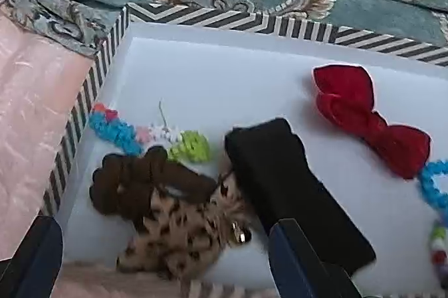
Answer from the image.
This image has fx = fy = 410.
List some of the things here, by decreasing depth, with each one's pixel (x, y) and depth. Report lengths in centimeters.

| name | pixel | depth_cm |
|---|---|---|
| red velvet bow | [345, 97] | 27.4 |
| brown scrunchie | [123, 186] | 23.7 |

